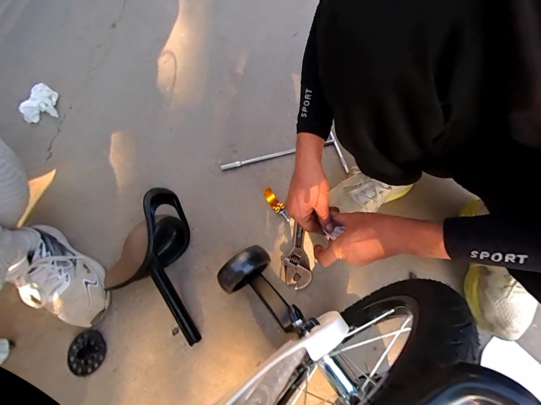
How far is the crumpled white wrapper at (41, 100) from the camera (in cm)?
66.5
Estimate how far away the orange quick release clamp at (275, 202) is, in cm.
56.3
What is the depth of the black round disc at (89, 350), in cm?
46.7
